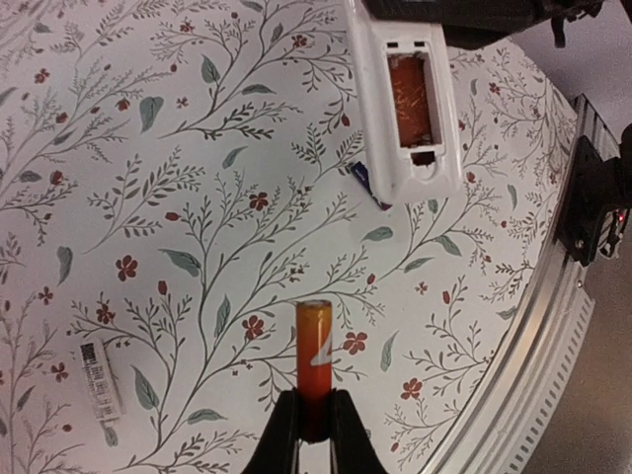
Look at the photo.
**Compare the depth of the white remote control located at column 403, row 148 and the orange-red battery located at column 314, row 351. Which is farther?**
the white remote control

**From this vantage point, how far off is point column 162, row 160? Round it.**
about 23 cm

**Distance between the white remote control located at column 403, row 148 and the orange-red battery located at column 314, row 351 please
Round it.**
about 10 cm

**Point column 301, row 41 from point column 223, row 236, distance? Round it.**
about 19 cm

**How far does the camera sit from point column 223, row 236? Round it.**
about 23 cm

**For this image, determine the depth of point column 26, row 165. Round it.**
about 20 cm

